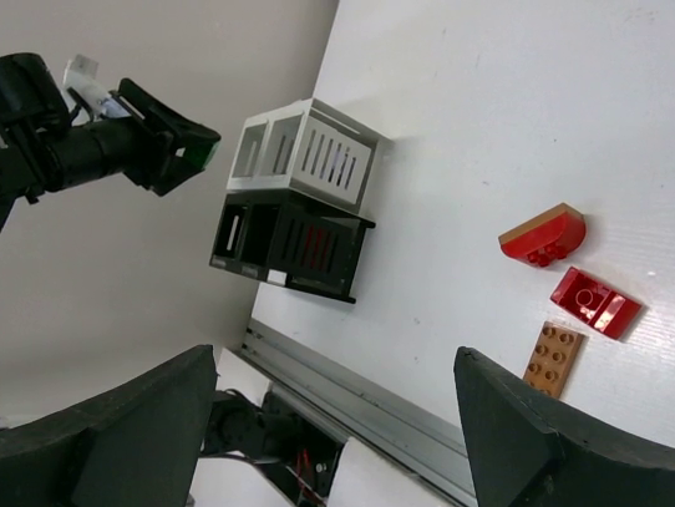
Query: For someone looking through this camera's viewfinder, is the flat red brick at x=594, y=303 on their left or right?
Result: right
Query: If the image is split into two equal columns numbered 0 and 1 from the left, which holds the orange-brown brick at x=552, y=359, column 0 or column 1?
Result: column 1
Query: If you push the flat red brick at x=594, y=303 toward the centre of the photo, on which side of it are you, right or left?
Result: right
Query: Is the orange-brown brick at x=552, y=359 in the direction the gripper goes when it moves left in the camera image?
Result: no
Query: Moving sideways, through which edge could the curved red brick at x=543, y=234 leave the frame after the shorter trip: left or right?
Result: right
